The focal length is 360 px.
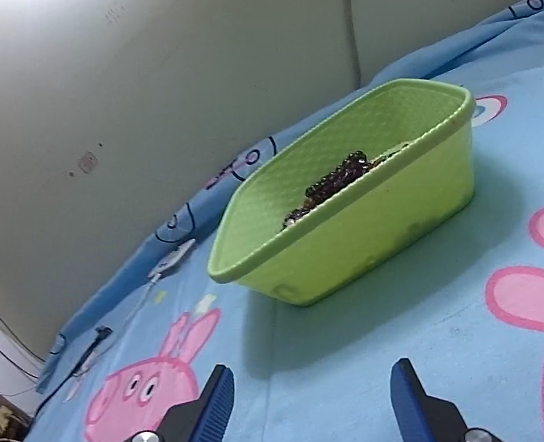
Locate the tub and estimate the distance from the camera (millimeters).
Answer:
[367, 228], 171 millimeters

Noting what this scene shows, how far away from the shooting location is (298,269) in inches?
7.16

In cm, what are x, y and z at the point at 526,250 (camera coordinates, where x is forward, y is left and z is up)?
(12.8, -10.9, -0.9)

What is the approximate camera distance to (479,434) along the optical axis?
2.51 inches

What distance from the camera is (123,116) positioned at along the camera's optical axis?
467 millimetres

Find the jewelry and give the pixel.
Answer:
[337,182]

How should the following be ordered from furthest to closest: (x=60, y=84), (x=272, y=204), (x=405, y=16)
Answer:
(x=60, y=84) → (x=405, y=16) → (x=272, y=204)

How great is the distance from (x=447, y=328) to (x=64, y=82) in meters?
0.553

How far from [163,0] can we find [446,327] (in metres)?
0.474

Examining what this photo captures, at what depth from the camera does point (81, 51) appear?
42.2 cm

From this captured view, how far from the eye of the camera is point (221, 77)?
439 millimetres

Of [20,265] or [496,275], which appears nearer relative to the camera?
[496,275]

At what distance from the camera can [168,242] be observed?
52.9 cm

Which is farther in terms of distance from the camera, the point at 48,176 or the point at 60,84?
the point at 48,176

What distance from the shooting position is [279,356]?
19.2cm

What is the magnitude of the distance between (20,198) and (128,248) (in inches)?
9.29

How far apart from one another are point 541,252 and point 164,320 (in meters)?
0.350

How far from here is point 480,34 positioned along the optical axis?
1.101 ft

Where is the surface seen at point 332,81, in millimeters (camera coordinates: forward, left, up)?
(431, -71, 179)
